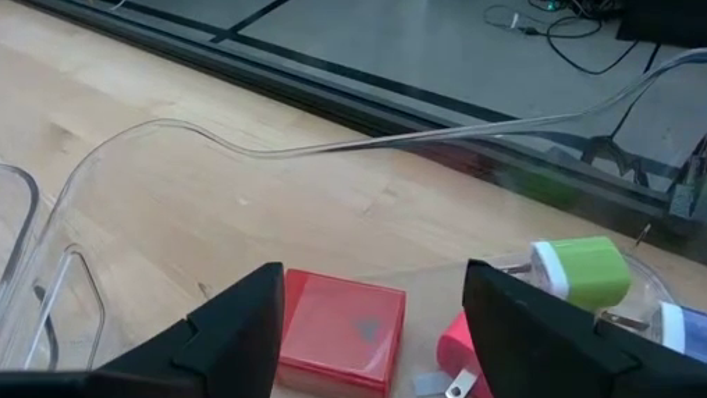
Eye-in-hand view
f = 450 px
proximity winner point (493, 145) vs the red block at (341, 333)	the red block at (341, 333)
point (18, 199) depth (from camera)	29 centimeters
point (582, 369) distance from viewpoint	6 centimeters
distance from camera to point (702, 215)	23 centimeters
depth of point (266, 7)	240 centimeters
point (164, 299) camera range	23 centimeters
